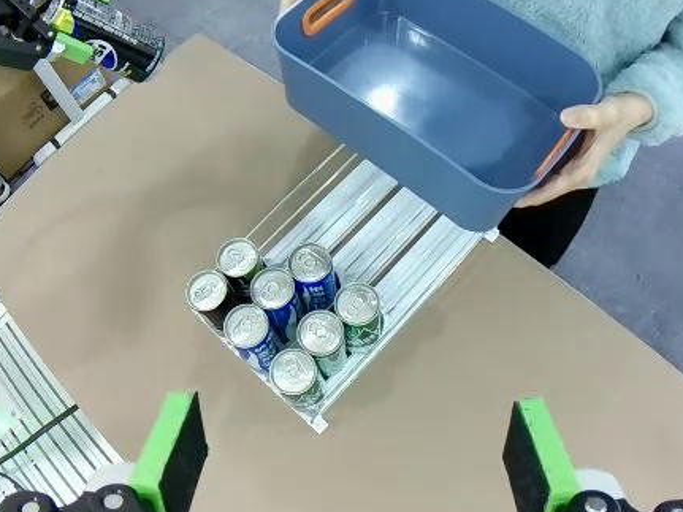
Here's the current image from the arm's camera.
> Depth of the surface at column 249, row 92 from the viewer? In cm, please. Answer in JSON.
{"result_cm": 95.0}
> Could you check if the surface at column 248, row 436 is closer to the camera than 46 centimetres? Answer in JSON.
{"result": false}
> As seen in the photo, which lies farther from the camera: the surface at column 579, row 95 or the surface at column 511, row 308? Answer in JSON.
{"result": "surface at column 511, row 308"}
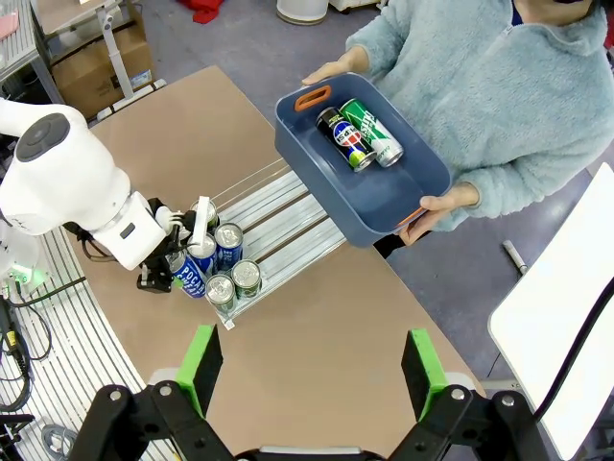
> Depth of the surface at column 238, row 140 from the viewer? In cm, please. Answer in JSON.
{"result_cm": 85.4}
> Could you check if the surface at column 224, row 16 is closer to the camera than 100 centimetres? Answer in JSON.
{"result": false}
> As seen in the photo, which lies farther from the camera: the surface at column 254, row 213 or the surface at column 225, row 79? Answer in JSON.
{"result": "surface at column 225, row 79"}
